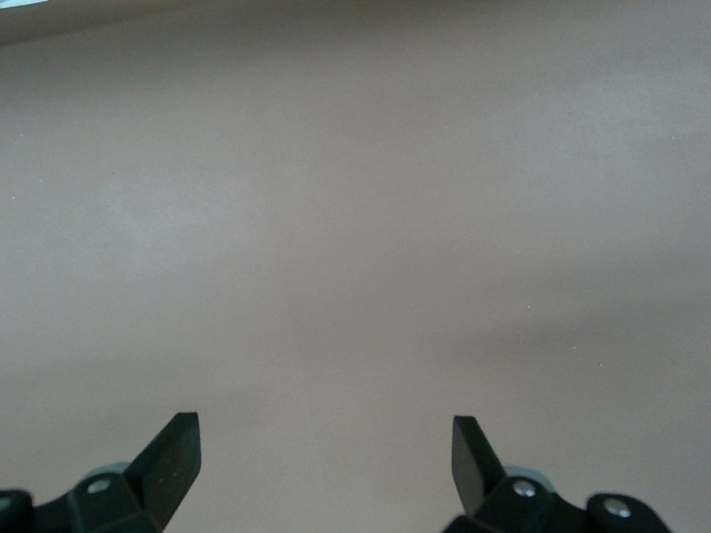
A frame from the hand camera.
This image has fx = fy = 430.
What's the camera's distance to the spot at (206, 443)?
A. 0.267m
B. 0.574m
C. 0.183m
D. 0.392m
B.

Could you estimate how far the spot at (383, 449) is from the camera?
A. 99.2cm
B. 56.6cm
B.

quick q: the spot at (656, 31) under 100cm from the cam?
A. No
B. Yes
B.

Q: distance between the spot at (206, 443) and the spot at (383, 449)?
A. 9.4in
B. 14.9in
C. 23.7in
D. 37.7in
A.

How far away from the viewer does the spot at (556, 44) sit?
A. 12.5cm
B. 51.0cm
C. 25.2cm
B.

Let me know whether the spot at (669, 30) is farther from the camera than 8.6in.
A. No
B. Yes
B.

